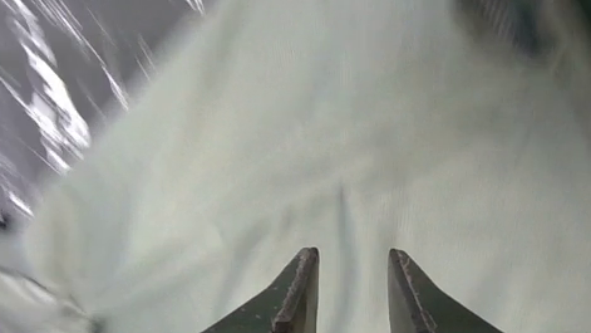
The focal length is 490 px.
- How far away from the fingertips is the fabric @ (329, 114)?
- 8.0 centimeters
